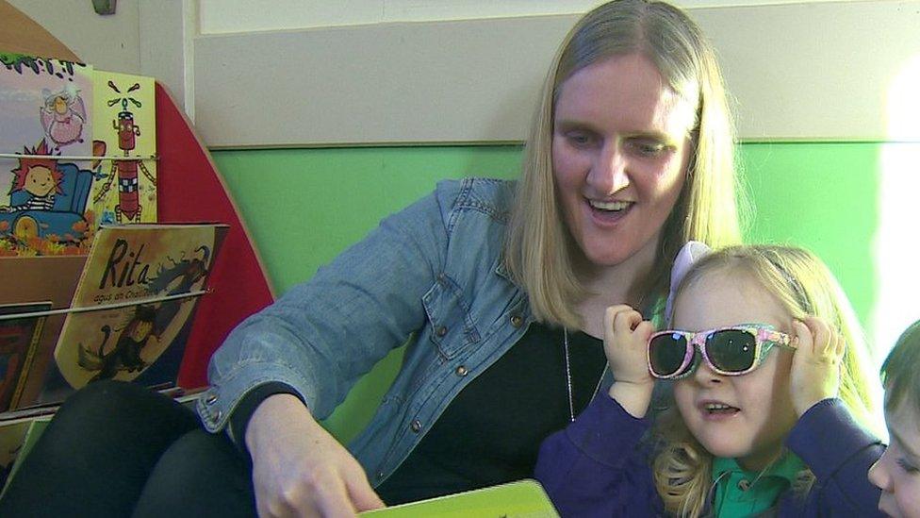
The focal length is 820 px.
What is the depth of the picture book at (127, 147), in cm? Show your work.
Edges: (123, 73), (123, 223)
Physical span ≈ 22.4 cm
Span in the image = 223 − 73 = 150 px
Depth = focal length × physical span / span in the image = 820 × 22.4 / 150 = 122.5 cm
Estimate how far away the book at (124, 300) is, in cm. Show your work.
Edges: (44, 399), (227, 226)
Physical span ≈ 33.4 cm
Span in the image = √((227 − 44)² + (399 − 226)²) = 252 px
Depth = focal length × physical span / span in the image = 820 × 33.4 / 252 = 108.7 cm
